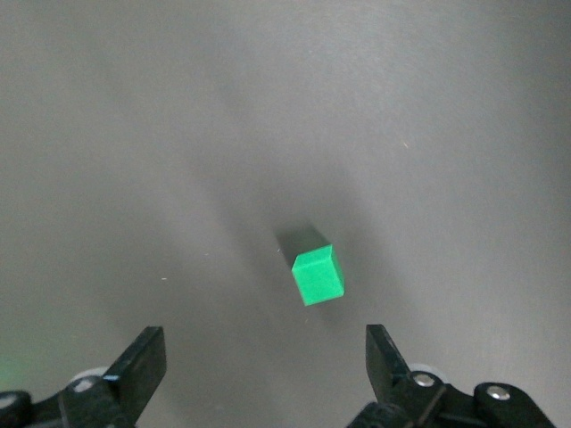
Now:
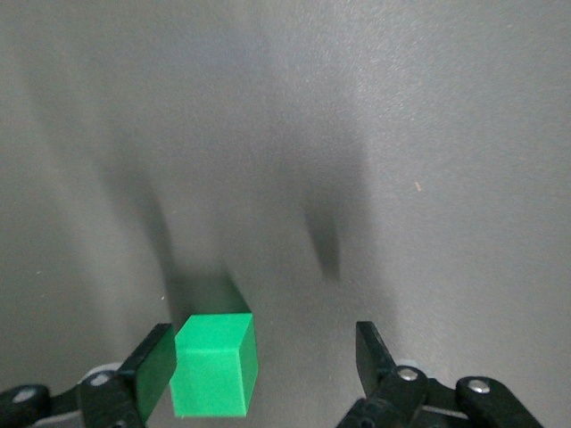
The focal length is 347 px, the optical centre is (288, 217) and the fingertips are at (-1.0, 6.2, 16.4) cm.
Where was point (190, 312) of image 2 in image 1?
[296, 253]
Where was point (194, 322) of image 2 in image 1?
[300, 256]
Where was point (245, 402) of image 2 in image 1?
[341, 287]
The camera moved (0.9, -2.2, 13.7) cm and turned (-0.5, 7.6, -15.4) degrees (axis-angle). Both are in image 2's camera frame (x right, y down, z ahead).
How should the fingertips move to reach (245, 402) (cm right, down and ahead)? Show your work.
In image 1: (341, 287)
Lens distortion: small
Corrected for the turn = (341, 287) rotated by (0.5, -7.6, 15.4) degrees = (275, 289)
Disparity in y = 289 − 402 = -113 px
Pixels from centre = 289 − 217 = 72 px
Depth = (focal length × move down − pixels from centre × move ahead) ÷ disparity = (347 × (-2.2) − 72 × 13.7) ÷ (-113) = (-763.4 − 986.4) ÷ (-113) = -1749.8 ÷ (-113) = 15.5 cm
Right of the camera = (x − centre x) × depth ÷ focal length = (245 − 288) × 15.5 ÷ 347 = -1.9 cm
Down from the camera = (y − centre y) × depth ÷ focal length = (402 − 217) × 15.5 ÷ 347 = 8.3 cm
From the fingertips = (right, down, depth) − fingertips = (-1.9, 8.3, 15.5) − (-1.0, 6.2, 16.4) = (-0.9, 2.1, -0.9) cm
If I closed now, would that point be between the fingertips? no
